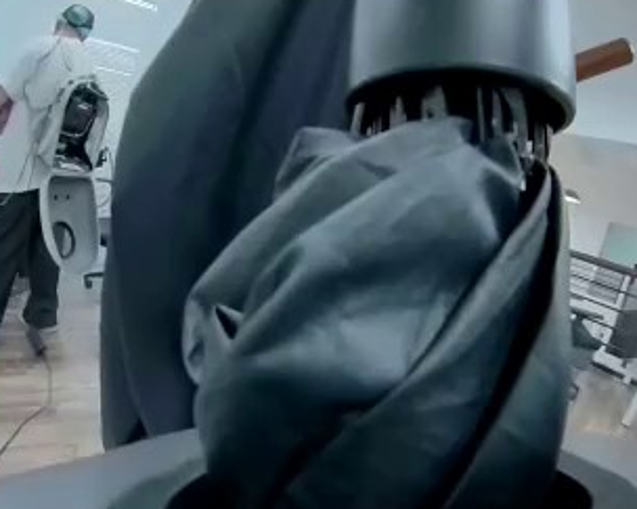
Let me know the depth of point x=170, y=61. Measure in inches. 6.4 inches
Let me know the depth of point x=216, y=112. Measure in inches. 6.7 inches
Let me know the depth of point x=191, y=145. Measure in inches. 6.7 inches
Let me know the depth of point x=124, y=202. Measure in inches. 6.7 inches
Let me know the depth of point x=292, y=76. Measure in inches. 7.1 inches
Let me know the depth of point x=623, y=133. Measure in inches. 84.2 inches
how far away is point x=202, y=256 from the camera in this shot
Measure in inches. 7.6 inches
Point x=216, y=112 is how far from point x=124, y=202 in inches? 2.8 inches
